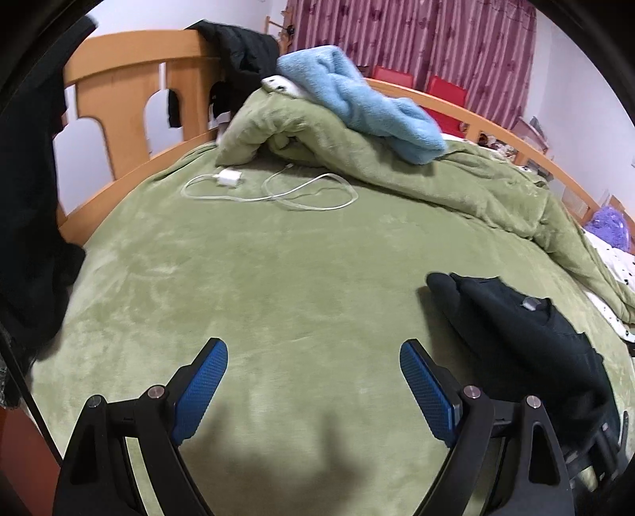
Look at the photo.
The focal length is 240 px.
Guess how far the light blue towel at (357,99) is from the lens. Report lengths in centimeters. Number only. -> 43.2
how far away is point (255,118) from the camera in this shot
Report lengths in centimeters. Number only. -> 42.6
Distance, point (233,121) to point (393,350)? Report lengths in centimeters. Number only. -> 56.0
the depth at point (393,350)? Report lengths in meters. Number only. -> 0.255
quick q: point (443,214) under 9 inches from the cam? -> no
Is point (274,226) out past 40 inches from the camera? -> no
